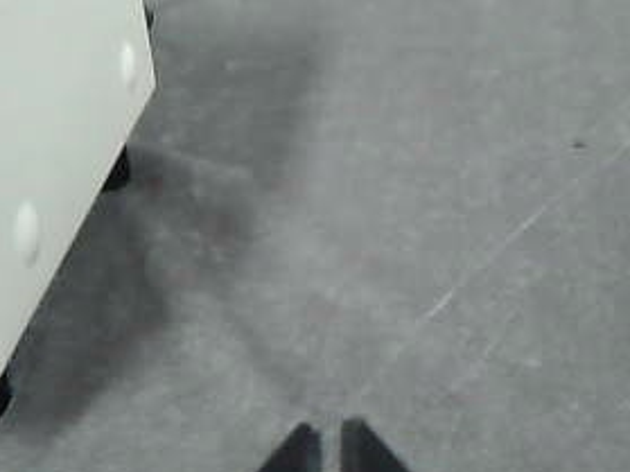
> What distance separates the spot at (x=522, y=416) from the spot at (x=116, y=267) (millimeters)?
About 164 millimetres.
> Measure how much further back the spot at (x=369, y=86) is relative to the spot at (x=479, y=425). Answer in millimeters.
Around 204 millimetres, I think.
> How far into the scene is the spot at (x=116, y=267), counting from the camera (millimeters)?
Roughly 385 millimetres.
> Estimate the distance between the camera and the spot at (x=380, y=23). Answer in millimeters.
580 millimetres or so.
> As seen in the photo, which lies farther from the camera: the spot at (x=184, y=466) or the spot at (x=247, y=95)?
It's the spot at (x=247, y=95).
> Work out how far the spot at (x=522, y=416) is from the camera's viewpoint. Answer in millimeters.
Roughly 307 millimetres from the viewpoint.
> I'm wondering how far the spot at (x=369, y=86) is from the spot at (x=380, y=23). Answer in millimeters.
About 85 millimetres apart.
